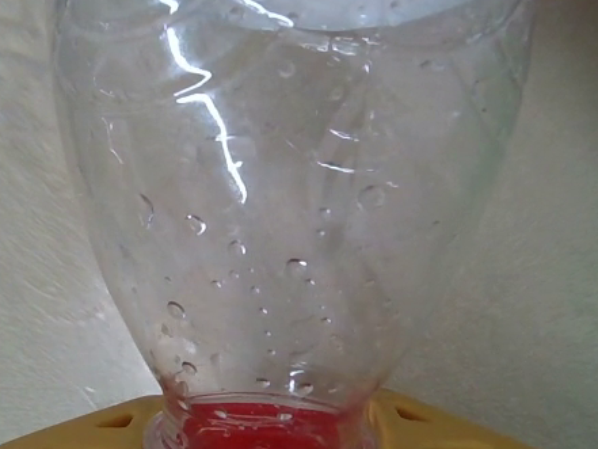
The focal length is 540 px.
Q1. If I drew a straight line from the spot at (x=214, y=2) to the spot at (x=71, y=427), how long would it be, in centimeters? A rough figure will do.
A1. Best guess: 11 cm.

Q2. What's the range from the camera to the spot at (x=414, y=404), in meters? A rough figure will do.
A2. Approximately 0.09 m.

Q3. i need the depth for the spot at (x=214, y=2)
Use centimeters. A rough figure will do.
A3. 13 cm, roughly.

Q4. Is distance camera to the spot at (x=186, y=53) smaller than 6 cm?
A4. No

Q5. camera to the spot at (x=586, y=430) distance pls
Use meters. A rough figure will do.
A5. I'd say 0.11 m.

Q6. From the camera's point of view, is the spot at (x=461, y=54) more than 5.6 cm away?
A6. Yes

